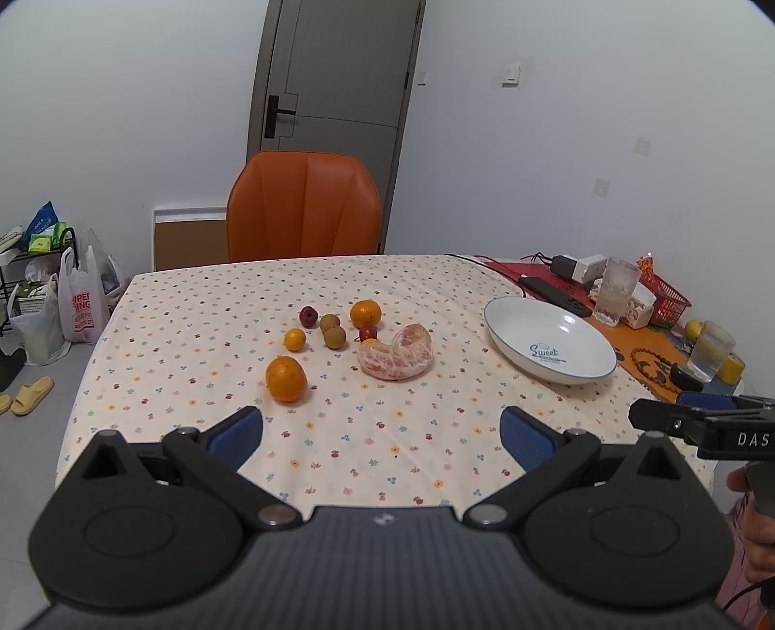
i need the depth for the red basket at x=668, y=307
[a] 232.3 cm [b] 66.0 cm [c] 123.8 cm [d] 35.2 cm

b

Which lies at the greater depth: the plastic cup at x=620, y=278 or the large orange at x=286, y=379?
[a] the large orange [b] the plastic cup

b

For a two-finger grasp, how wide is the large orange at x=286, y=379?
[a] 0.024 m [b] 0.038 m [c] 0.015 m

b

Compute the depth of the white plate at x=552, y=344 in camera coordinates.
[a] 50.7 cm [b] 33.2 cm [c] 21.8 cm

a

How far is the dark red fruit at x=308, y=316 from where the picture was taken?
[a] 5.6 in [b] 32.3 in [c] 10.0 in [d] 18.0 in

d

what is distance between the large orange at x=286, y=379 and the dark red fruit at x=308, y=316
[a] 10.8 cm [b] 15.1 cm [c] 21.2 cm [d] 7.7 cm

b

